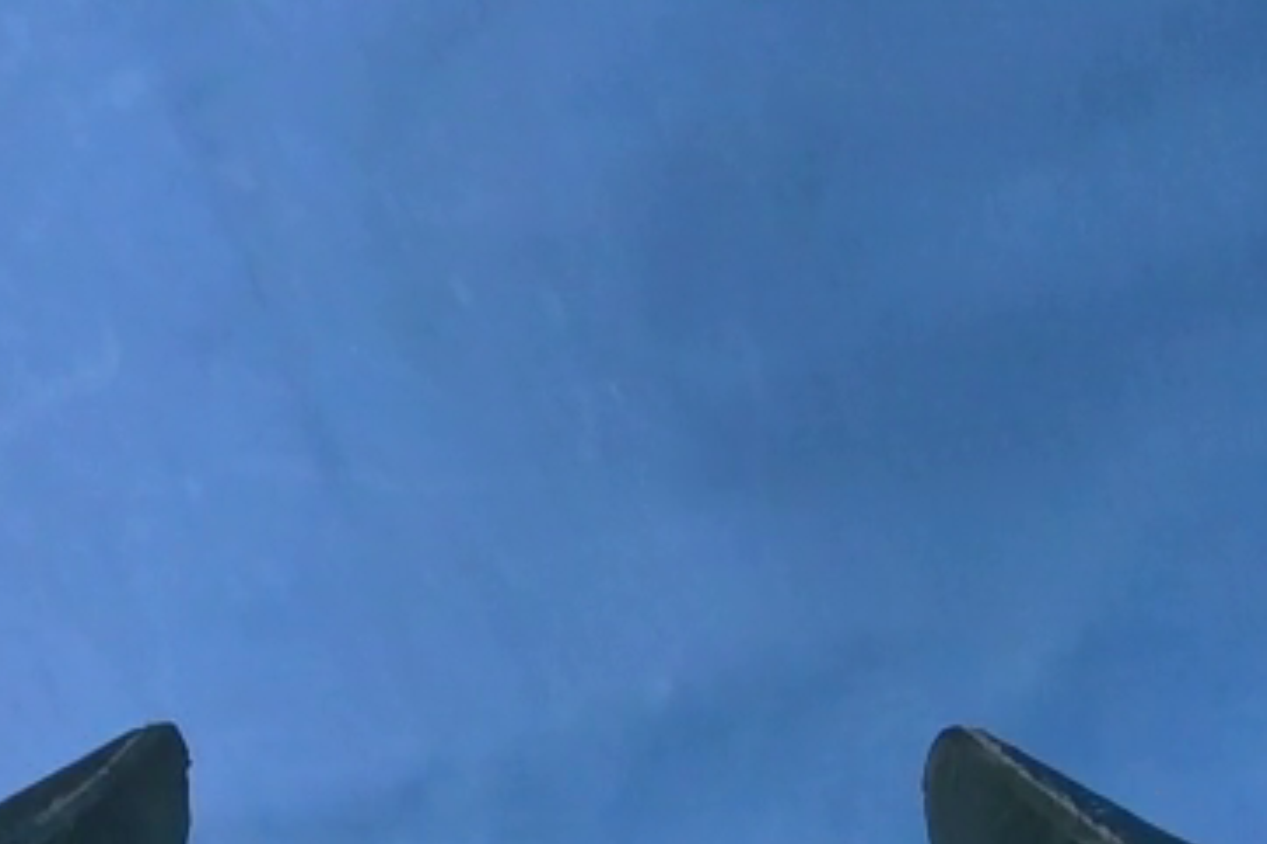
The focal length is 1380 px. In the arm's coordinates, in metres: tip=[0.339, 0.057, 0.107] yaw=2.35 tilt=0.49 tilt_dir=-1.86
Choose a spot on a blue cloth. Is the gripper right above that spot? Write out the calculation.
Blue cloth: at (558, 288)
Going straight down, the gripper lands at: (690, 475)
Offset right in the image ≈ -0.023 m
Offset up in the image ≈ 0.030 m
Image right, in the arm's axes = (cos(yaw), sin(yaw)) = (cos(2.35), sin(2.35)) = (-0.703, 0.711)
Image up, in the arm's axes = (-sin(yaw), cos(yaw)) = (-0.711, -0.703)
Move = offset right × image right + offset up × image up = -0.023 × (-0.703, 0.711) + 0.030 × (-0.711, -0.703) = (-0.005, -0.037) m
Target = tip + move = (0.339, 0.057) + (-0.005, -0.037) = (0.334, 0.020) m
Distance to move = √((-0.005)² + (-0.037)²) = 0.037 m
Lined up (within 0.02 m)? 0.037 ≥ 0.02, so no
